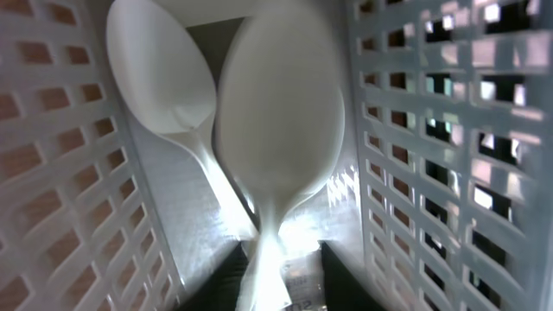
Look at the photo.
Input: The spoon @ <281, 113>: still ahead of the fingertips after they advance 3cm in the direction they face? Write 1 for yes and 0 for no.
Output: 1
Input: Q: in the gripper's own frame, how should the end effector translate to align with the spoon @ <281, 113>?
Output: Right 0.2cm / up 3.4cm
